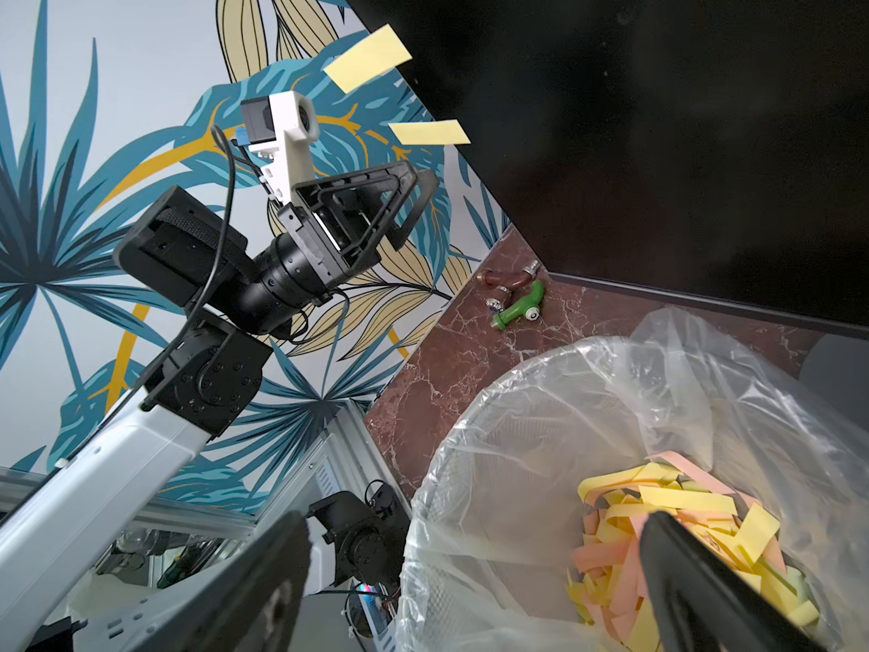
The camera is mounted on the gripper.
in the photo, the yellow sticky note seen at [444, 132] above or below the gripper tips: above
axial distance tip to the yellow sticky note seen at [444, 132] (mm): 220
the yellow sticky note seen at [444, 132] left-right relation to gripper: left
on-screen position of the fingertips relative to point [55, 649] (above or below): above
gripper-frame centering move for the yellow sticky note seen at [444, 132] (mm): 23 left / 83 up
